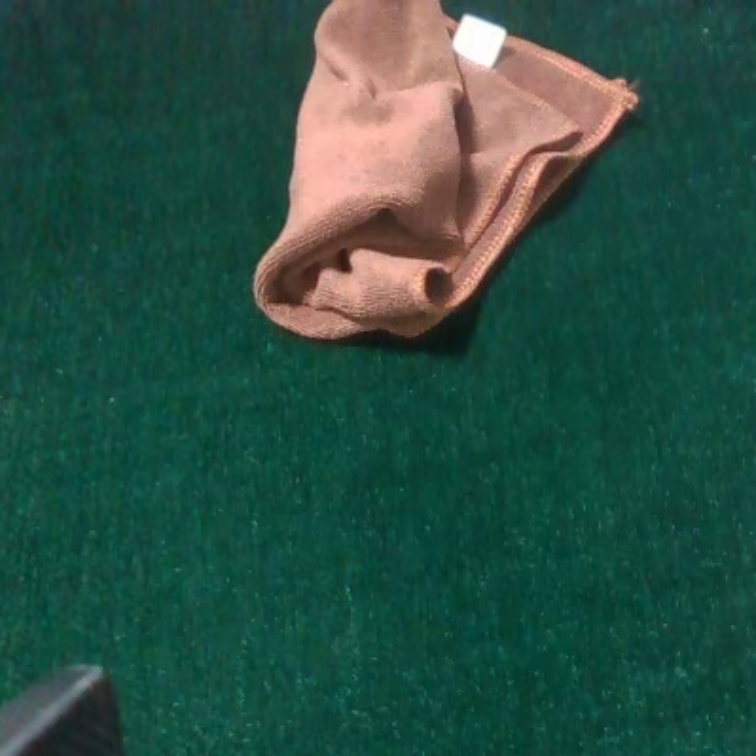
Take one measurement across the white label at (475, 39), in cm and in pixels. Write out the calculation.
True span ~ 2.2 cm
Endpoints: (457, 32), (501, 50)
Apparent span = sqrt((501 - 457)**2 + (50 - 32)**2) = 48 px
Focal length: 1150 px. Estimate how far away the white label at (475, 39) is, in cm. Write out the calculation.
Depth = focal length * true span / apparent span = 1150 * 2.2 / 48 = 52.7 cm
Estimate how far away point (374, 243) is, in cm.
44.9
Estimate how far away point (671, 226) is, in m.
0.477
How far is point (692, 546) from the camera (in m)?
0.399
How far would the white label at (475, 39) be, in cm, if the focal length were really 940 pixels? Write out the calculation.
Depth = focal length * true span / apparent span = 940 * 2.2 / 48 = 43.1 cm
